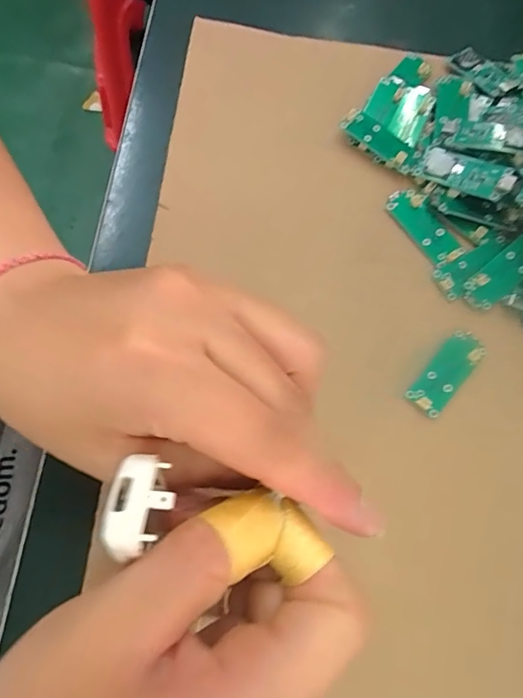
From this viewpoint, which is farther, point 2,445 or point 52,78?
point 52,78

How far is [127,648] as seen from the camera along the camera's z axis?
0.10 m

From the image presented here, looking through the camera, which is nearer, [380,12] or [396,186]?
[396,186]

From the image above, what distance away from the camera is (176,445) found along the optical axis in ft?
0.43

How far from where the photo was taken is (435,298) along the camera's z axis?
25.9 centimetres

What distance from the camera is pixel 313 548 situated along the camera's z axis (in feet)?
0.41

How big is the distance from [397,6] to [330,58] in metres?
0.13

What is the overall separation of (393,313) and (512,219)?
8.3 cm

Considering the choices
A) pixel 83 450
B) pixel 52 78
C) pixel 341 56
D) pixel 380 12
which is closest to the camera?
pixel 83 450

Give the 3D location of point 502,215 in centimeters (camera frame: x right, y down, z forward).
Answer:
(13.5, -7.5, 26.3)

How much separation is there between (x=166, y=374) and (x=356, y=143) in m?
0.22

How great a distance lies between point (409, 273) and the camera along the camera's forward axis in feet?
0.88

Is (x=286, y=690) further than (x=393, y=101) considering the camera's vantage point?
No

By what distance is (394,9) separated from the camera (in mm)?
371

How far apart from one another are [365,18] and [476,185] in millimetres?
234

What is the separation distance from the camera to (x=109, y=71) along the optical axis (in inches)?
37.27

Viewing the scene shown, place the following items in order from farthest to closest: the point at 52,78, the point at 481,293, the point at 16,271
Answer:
1. the point at 52,78
2. the point at 481,293
3. the point at 16,271

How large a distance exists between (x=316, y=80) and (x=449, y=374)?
20.4 centimetres

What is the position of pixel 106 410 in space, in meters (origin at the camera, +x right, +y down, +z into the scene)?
(-0.038, 0.015, 0.116)

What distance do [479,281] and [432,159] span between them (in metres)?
0.07

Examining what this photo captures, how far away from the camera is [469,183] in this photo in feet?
0.83

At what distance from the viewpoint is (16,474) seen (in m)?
0.26

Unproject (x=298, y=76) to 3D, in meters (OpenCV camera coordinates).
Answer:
(0.023, -0.173, 0.298)
